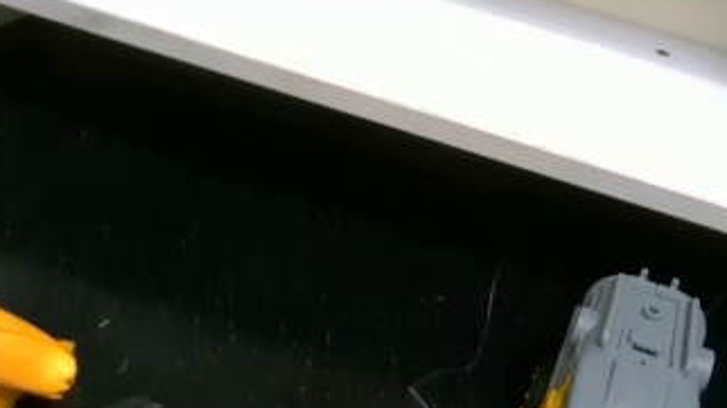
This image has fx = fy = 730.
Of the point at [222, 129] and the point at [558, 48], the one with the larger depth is the point at [222, 129].
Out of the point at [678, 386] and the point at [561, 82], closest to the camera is the point at [678, 386].
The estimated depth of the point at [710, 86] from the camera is 37 centimeters.
